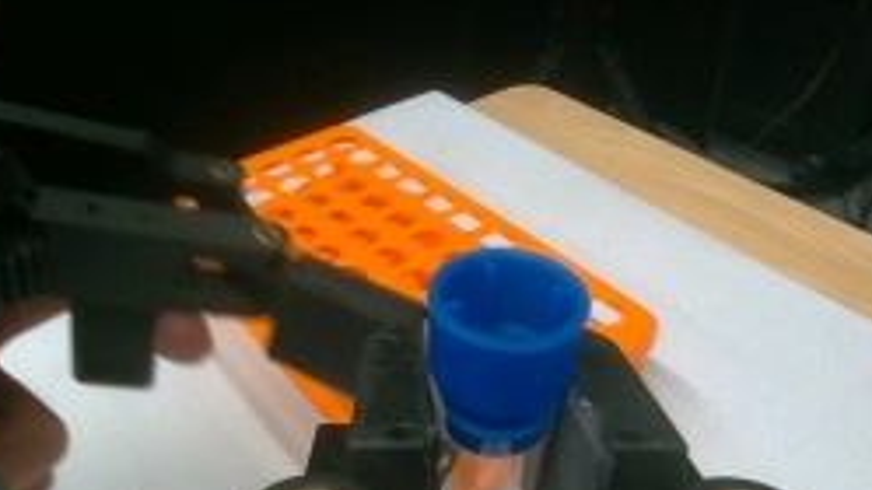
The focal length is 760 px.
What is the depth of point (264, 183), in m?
0.411
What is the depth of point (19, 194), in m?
0.145
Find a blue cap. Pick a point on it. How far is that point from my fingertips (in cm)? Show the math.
Where the fingertips would meet: pixel (468, 389), depth: about 11.2 cm
Blue cap: pixel (509, 302), depth: about 7.2 cm
Ahead = object depth - fingertip depth = 7.2 - 11.2 = -4.0 cm
Right of the fingertips: about 0.1 cm
Down from the fingertips: about -1.1 cm
Straight-line distance = sqrt(ahead^2 + right^2 + down^2) = sqrt((-4.0)^2 + 0.1^2 + (-1.1)^2) = 4.1 cm
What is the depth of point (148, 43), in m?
1.008
